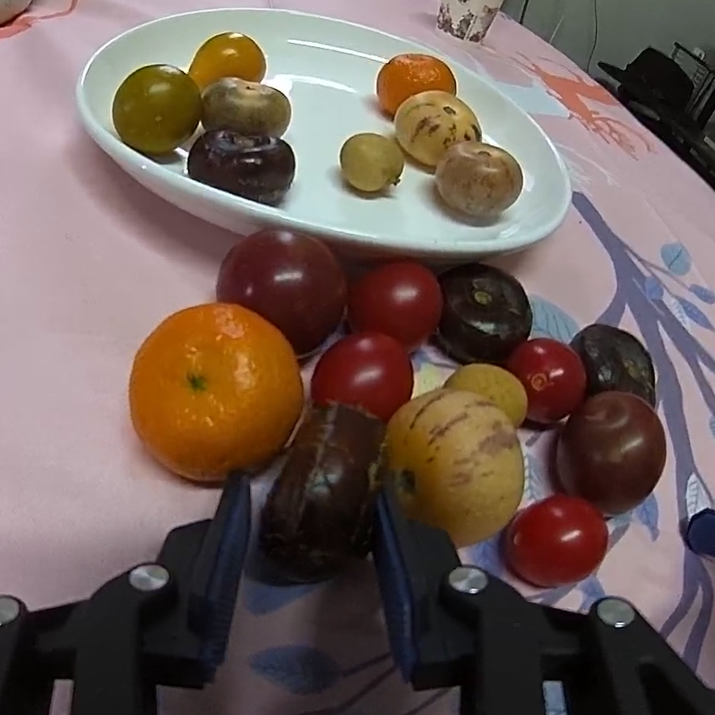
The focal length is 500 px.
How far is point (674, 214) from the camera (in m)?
0.306
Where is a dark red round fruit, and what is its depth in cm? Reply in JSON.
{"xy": [363, 372], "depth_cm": 13.4}
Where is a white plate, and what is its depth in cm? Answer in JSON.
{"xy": [322, 65], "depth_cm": 28.9}
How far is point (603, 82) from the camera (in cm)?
112.8
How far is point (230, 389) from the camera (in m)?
0.110
